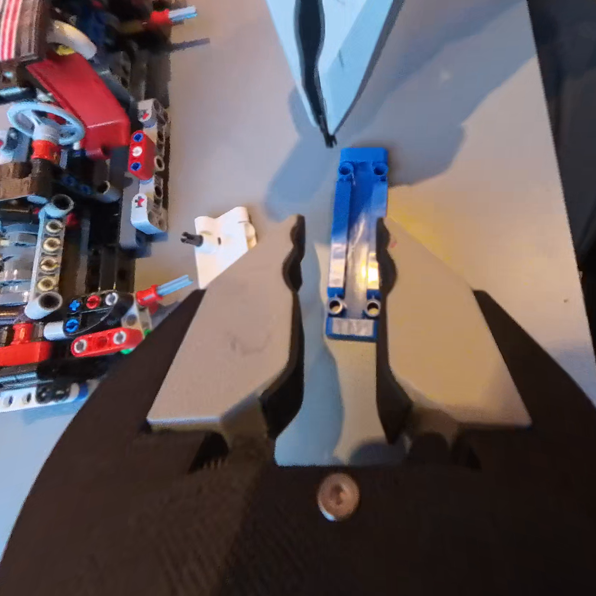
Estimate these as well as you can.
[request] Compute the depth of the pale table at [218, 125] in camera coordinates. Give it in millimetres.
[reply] 187
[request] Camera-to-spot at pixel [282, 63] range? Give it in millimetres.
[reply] 184
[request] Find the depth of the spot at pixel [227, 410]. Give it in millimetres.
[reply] 70
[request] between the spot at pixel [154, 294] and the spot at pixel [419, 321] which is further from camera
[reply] spot at pixel [154, 294]
